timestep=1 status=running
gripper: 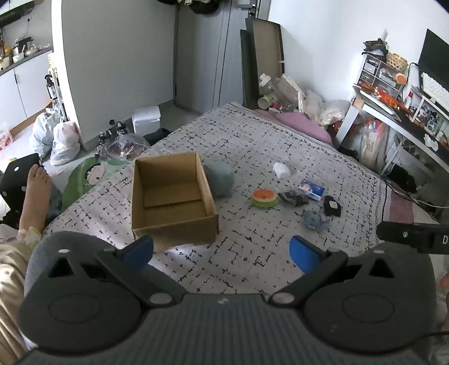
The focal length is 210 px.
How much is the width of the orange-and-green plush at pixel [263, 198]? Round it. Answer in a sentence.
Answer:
The span of the orange-and-green plush at pixel [263, 198] from edge to edge is 6 centimetres.
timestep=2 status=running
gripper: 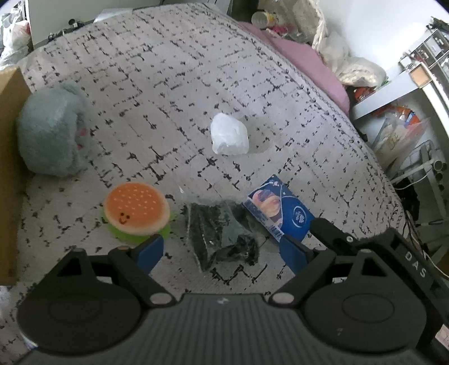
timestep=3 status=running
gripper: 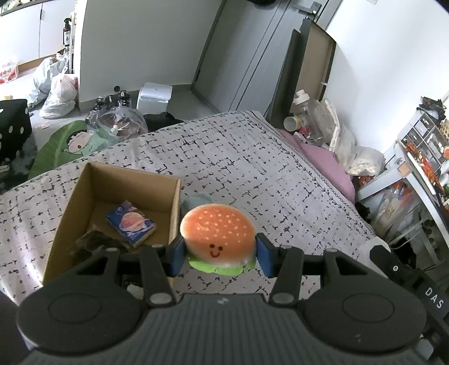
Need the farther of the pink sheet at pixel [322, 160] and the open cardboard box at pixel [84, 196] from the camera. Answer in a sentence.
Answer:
Of the pink sheet at pixel [322, 160] and the open cardboard box at pixel [84, 196], the one farther from the camera is the pink sheet.
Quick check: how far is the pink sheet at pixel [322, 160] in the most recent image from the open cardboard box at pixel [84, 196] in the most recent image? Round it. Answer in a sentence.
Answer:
The actual distance between the pink sheet at pixel [322, 160] in the most recent image and the open cardboard box at pixel [84, 196] in the most recent image is close to 68 centimetres.
